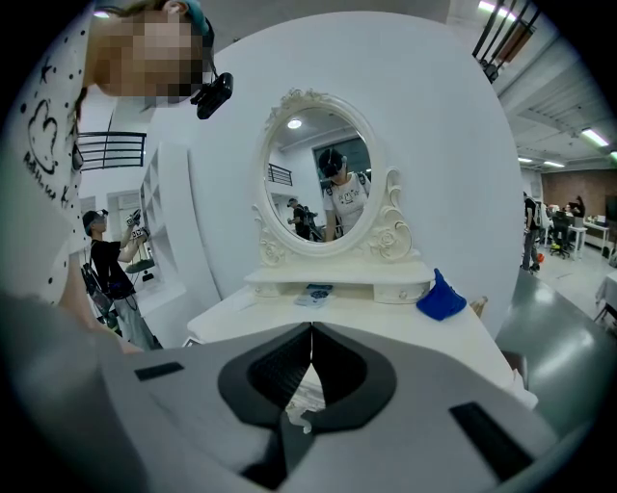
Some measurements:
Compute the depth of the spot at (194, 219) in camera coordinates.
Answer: 95.5 centimetres from the camera.
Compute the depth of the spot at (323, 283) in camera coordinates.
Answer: 63.2 centimetres from the camera.
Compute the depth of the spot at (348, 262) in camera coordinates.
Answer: 54.9 centimetres from the camera.
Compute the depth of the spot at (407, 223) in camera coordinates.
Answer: 44.3 centimetres from the camera.
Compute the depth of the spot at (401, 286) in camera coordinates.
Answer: 37.8 centimetres from the camera.
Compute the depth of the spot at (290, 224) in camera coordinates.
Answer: 64.2 centimetres from the camera.
